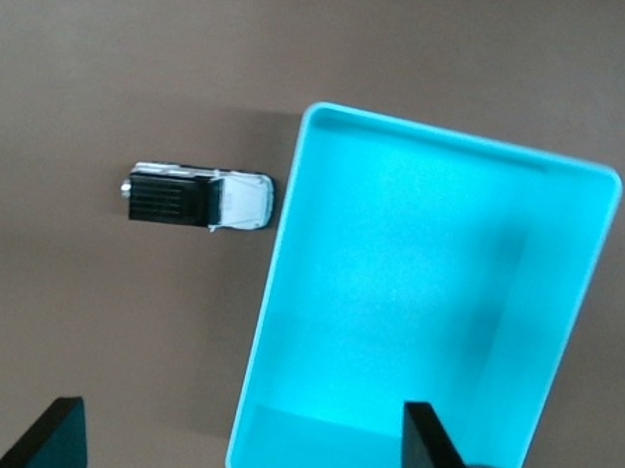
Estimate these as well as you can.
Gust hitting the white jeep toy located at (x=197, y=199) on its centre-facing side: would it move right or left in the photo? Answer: left
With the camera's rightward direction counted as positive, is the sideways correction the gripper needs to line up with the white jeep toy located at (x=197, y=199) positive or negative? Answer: negative
